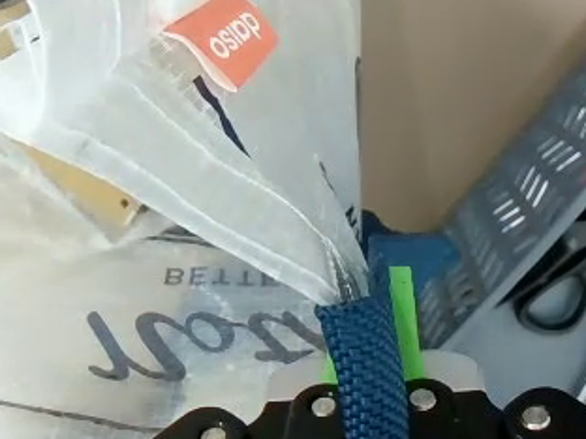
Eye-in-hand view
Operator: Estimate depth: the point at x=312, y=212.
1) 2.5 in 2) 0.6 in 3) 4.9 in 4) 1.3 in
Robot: 3) 4.9 in
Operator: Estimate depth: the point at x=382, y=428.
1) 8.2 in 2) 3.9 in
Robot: 2) 3.9 in
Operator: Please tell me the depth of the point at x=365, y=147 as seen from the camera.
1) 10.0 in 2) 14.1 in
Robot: 2) 14.1 in
